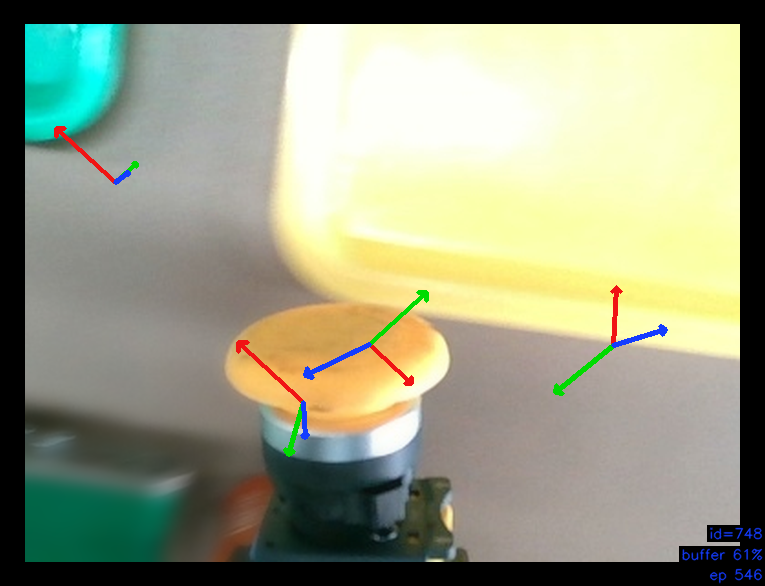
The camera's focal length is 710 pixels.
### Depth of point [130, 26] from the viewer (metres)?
0.285 meters.

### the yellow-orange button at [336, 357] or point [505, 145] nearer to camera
The yellow-orange button at [336, 357].

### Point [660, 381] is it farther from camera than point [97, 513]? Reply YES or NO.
YES.

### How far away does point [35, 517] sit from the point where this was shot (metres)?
0.243 meters.

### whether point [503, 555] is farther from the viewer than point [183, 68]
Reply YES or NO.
YES.

